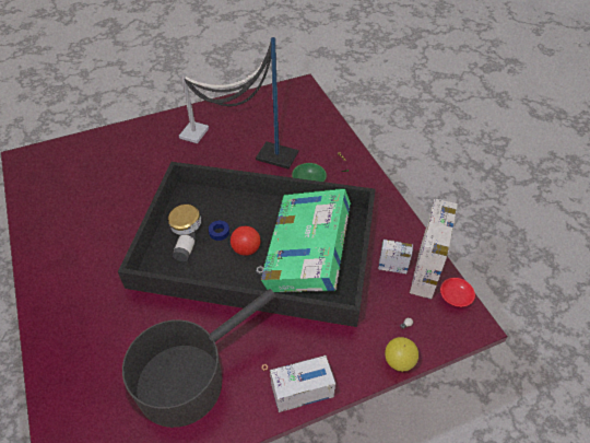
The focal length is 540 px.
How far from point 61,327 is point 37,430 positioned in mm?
248

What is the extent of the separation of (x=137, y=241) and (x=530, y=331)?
1.580 metres

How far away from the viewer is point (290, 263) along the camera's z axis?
1.347m

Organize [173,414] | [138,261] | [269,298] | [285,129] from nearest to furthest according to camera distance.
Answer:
[173,414], [269,298], [138,261], [285,129]

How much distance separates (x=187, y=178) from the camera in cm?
161.2

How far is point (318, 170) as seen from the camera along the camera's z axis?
164.3 centimetres

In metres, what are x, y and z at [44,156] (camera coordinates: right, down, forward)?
(-0.794, -0.204, 1.708)

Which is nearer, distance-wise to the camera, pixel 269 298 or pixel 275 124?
pixel 269 298

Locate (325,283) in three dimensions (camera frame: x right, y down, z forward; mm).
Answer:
(72, 150, 1302)

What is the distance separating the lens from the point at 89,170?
5.479 feet

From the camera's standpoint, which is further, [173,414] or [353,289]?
[353,289]

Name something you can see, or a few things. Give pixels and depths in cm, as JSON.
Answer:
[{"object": "bowl", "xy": [457, 292], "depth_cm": 137.8}, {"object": "box", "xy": [302, 383], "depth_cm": 114.8}]

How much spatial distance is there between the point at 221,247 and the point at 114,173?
45.8 cm

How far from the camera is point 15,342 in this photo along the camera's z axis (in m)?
2.111

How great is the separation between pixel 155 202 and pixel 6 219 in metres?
1.420

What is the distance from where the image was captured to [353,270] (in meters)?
1.423

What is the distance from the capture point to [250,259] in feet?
4.744

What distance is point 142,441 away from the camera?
1.145 m
